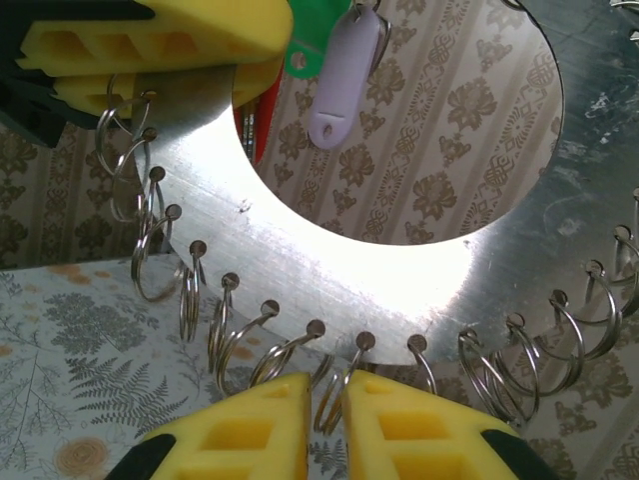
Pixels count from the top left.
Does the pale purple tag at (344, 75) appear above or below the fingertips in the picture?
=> Above.
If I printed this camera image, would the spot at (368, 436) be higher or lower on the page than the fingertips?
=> Lower.
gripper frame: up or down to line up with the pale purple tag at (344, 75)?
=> Up.
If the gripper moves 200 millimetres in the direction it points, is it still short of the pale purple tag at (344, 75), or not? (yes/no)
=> No.
